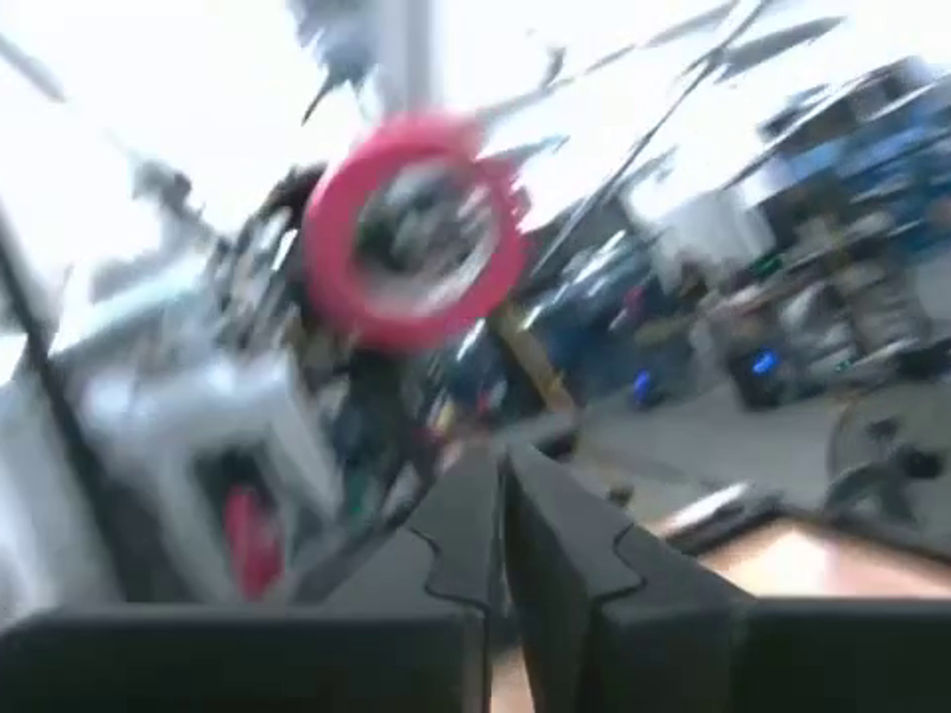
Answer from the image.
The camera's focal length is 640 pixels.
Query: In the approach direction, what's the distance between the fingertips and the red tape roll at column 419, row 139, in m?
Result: Roughly 0.246 m.
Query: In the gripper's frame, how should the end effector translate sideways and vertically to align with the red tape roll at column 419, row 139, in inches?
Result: Left 0.8 in, up 1.9 in.
